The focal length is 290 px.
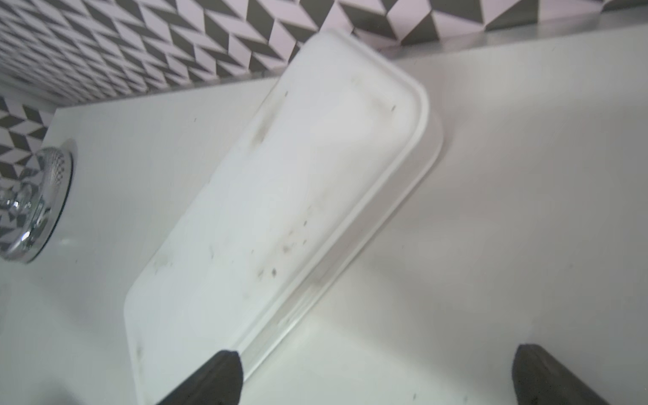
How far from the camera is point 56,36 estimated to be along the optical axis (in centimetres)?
32.9

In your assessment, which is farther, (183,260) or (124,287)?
(124,287)

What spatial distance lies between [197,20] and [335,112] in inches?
6.79

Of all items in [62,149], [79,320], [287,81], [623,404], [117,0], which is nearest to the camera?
[623,404]

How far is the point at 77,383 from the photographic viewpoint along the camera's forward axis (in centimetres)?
24.4

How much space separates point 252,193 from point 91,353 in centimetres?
20.9

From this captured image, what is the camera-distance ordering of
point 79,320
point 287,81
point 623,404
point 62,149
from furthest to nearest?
point 62,149 → point 79,320 → point 287,81 → point 623,404

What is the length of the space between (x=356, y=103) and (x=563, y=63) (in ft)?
0.303

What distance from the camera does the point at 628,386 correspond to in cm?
7.7

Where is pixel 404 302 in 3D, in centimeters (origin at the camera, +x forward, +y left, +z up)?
(11.9, -3.4, -3.9)

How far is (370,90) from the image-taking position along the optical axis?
0.123 meters

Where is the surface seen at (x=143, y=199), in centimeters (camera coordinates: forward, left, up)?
(26.7, 15.8, 0.3)

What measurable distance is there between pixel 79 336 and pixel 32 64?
1.224ft

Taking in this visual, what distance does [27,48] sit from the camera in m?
0.378

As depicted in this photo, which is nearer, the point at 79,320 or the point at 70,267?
the point at 79,320

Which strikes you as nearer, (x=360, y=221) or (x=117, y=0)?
(x=360, y=221)

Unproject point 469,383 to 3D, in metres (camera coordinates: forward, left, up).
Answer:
(0.099, -0.051, -0.059)

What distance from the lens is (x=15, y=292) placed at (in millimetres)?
374

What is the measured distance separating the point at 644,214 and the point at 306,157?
0.412ft

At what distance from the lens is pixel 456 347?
0.104 meters

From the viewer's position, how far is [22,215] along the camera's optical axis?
39.3 centimetres

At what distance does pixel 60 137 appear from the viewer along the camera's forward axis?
0.445 metres
